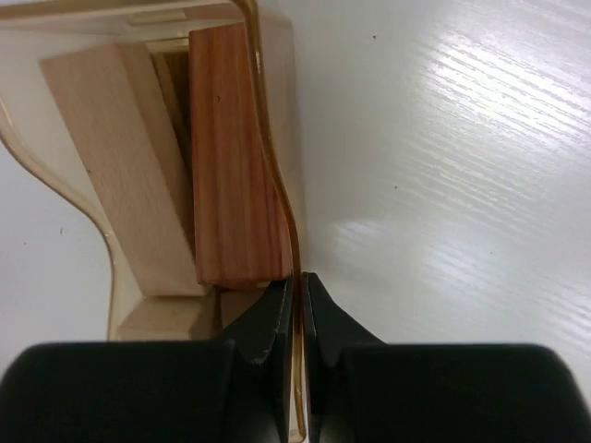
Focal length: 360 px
Which is farther away in this picture, pixel (244,110) or pixel (555,159)? Tell me briefly. Answer: Probably pixel (555,159).
In this picture, how far from the camera is pixel (243,245)? Tell me briefly. Answer: 120 mm, roughly.
camera to pixel (559,318) distance pls
Tell me briefly. Answer: Its depth is about 170 mm.
What is the depth value of pixel (220,196)? Tell me briefly. Answer: Looks like 119 mm.
